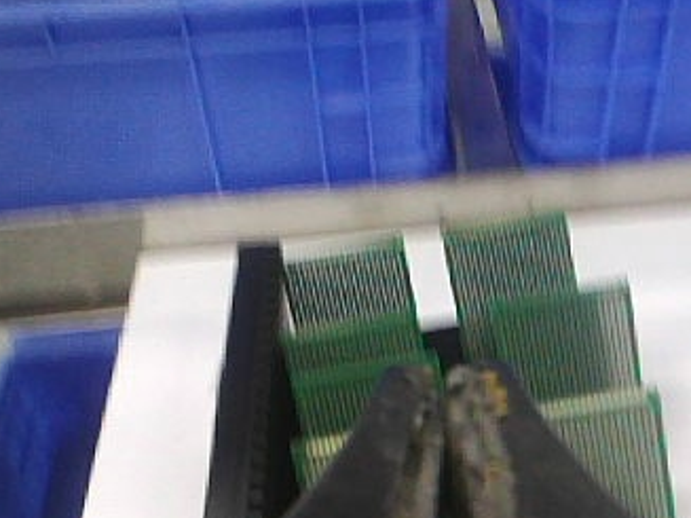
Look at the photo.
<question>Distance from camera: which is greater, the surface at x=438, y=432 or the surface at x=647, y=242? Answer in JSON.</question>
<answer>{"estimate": "surface at x=647, y=242"}</answer>
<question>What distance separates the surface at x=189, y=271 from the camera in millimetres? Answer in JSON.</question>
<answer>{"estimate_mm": 634}</answer>
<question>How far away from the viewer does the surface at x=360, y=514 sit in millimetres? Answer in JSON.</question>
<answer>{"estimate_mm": 89}</answer>
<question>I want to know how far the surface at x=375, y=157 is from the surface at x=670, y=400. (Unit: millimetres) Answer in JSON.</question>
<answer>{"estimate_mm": 223}</answer>
